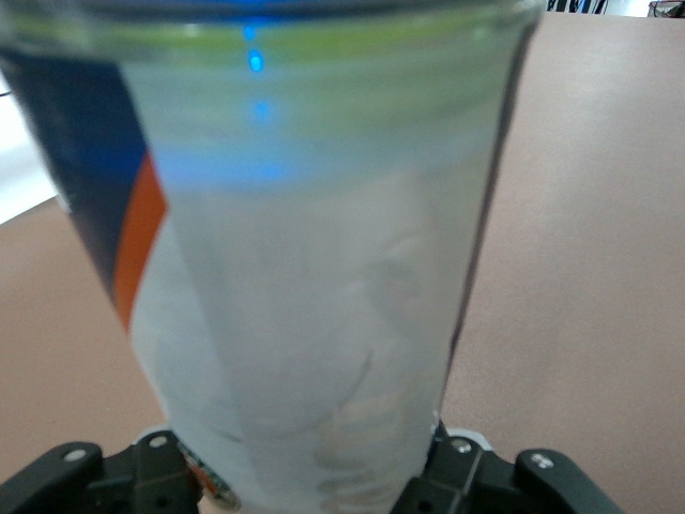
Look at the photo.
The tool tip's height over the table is 5.8 centimetres.
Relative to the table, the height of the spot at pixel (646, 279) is 0.0 centimetres.
